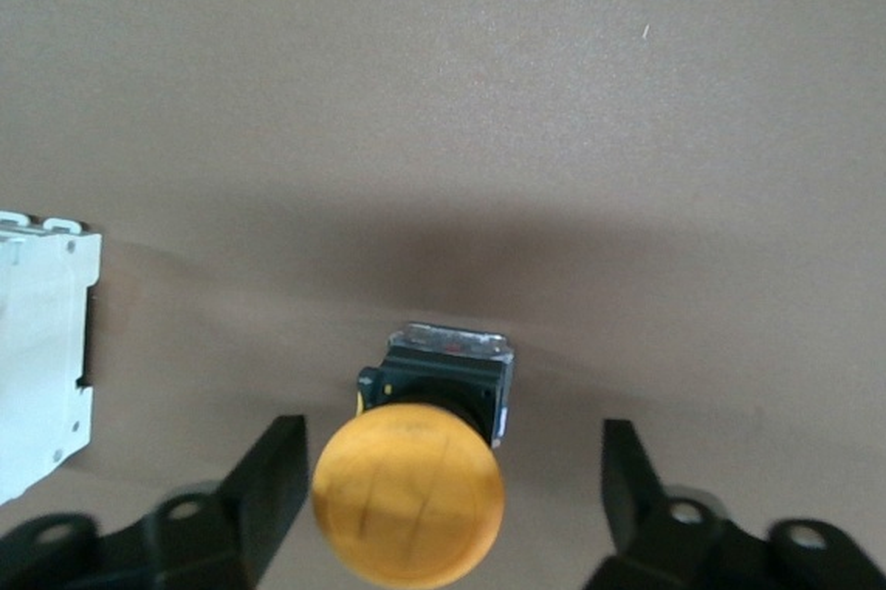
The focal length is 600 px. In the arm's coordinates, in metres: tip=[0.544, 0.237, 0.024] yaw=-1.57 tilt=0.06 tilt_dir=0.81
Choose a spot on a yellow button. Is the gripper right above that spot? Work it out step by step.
Yellow button: pixel (408, 497)
Spot straight below the gripper: (460, 441)
Error right in the image ≈ -0.005 m
Error up in the image ≈ 0.008 m (as if seen from straight overhead; perspective puts the point's pixel below the landing spot)
Image right, in the arm's axes = (cos(yaw), sin(yaw)) = (cos(-1.57), sin(-1.57)) = (0.001, -1.000)
Image up, in the arm's axes = (-sin(yaw), cos(yaw)) = (1.000, 0.001)
Move = error right × image right + error up × image up = -0.005 × (0.001, -1.000) + 0.008 × (1.000, 0.001) = (0.008, 0.005) m
Goal = tip + move = (0.544, 0.237) + (0.008, 0.005) = (0.552, 0.242) m
Distance to move = √(0.008² + 0.005²) = 0.009 m
Lined up (within 0.02 m)? 0.009 < 0.02, so yes
